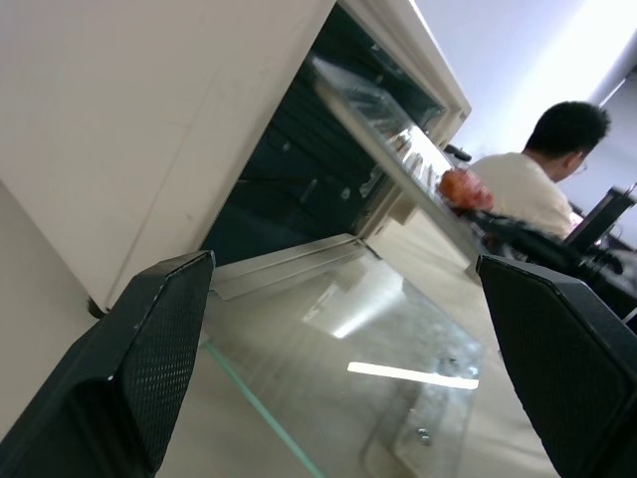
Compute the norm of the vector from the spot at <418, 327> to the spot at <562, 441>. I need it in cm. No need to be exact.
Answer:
It's about 31 cm.
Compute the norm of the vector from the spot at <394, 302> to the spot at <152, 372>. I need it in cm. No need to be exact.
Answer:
It's about 34 cm.
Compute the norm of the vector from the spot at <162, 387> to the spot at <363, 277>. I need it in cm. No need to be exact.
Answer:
It's about 33 cm.
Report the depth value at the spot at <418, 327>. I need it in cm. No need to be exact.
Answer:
37 cm from the camera.
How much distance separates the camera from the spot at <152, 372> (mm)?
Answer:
Looks like 66 mm.
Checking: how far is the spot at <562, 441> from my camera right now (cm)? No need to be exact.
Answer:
It's 7 cm away.
